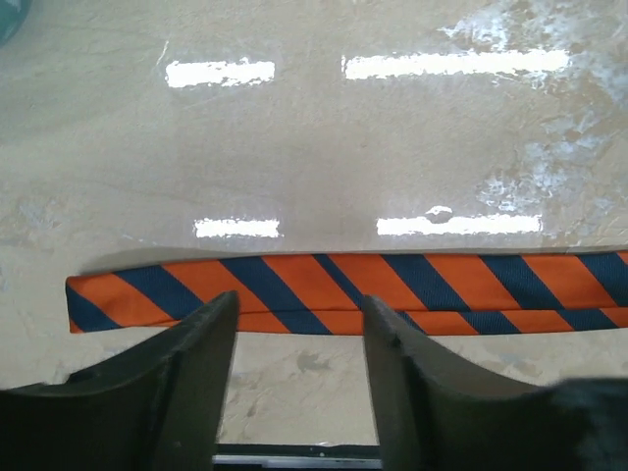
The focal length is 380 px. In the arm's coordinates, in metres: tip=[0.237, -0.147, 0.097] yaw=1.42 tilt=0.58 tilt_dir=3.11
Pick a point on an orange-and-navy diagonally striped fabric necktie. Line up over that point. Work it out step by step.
Orange-and-navy diagonally striped fabric necktie: at (447, 294)
Spot straight below the gripper: (315, 241)
Gap right in the image: about 0.079 m
Gap up in the image: about -0.028 m
Image right, in the arm's axes = (cos(yaw), sin(yaw)) = (cos(1.42), sin(1.42)) = (0.150, 0.989)
Image up, in the arm's axes = (-sin(yaw), cos(yaw)) = (-0.989, 0.150)
Move = gap right * image right + gap up * image up = 0.079 * (0.150, 0.989) + (-0.028) * (-0.989, 0.150) = (0.040, 0.074) m
New position = tip + move = (0.237, -0.147) + (0.040, 0.074) = (0.277, -0.073) m
Length of the move = sqrt(0.040^2 + 0.074^2) = 0.084 m
Lined up before the move (within 0.02 m)? 0.084 >= 0.02, so no
